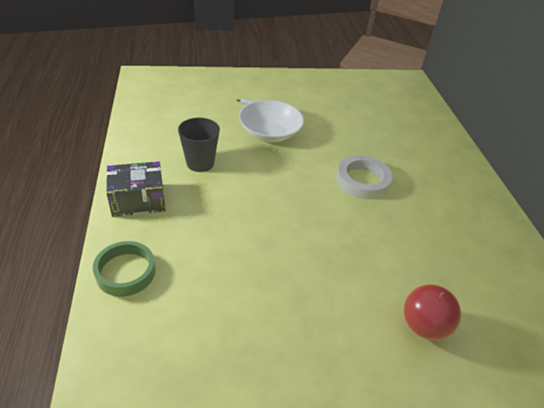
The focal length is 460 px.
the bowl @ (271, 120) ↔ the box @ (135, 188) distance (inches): 15.5
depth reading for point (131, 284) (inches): 27.2
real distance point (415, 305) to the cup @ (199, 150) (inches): 18.6
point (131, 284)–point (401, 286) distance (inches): 16.9
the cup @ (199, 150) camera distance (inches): 34.5
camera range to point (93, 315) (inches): 26.6
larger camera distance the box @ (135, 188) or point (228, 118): point (228, 118)
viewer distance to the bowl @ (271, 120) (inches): 42.0
